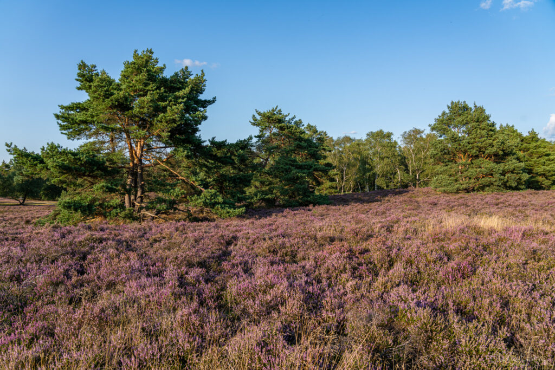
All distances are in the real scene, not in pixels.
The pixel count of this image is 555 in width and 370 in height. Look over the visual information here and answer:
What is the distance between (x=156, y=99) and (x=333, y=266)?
11.6 metres

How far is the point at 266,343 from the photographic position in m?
2.18

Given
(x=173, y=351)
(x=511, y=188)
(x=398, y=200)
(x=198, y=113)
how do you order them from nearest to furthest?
(x=173, y=351)
(x=198, y=113)
(x=398, y=200)
(x=511, y=188)

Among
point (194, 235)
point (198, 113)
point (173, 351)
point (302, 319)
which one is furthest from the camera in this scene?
point (198, 113)

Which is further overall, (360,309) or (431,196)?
(431,196)

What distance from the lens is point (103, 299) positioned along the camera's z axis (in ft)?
10.7

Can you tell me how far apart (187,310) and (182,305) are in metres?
0.30

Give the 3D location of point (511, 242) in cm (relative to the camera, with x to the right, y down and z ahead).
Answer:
(554, 137, 532)

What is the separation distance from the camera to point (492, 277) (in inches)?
141

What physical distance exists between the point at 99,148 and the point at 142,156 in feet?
6.41

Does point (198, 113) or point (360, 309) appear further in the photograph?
point (198, 113)

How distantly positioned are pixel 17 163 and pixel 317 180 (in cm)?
2756

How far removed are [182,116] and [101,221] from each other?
659cm

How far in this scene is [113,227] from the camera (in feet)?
29.2

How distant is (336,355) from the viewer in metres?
2.09

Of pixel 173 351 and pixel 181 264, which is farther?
pixel 181 264

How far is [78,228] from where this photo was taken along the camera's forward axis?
7.93 metres

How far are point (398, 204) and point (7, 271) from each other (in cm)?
1956

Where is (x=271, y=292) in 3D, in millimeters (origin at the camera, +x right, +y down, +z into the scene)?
(-80, 1518, 3166)

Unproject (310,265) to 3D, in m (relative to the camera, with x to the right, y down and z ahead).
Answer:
(0.66, 1.60, 4.45)

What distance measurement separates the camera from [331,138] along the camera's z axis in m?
53.8

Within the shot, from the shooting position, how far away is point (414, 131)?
2108 inches

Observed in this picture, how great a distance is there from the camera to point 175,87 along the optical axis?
14008 mm
